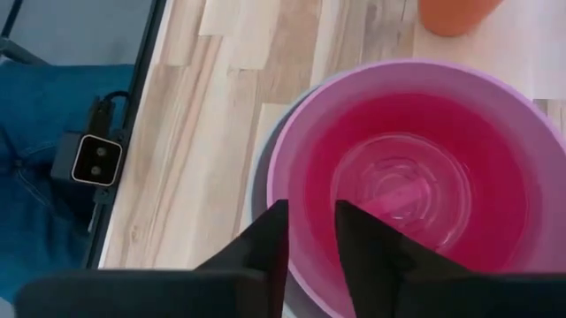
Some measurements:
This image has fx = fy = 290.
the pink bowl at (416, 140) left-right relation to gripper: right
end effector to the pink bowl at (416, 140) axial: 4.0in
